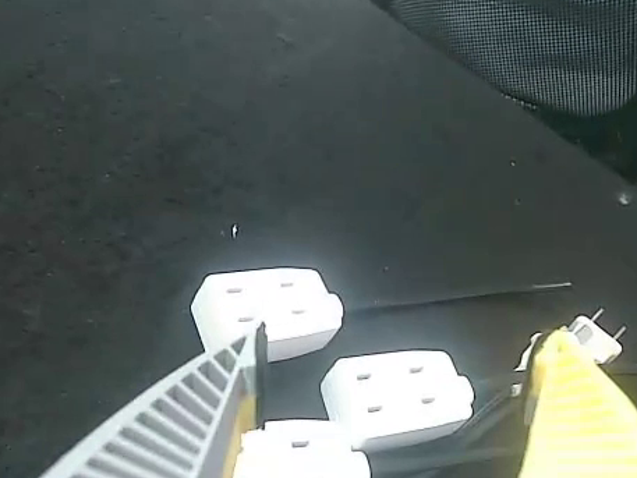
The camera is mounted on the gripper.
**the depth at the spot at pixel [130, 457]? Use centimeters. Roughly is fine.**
approx. 9 cm

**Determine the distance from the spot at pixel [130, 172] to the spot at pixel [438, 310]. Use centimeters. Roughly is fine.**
approx. 15 cm

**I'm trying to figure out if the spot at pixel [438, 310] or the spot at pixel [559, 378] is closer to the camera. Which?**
the spot at pixel [559, 378]

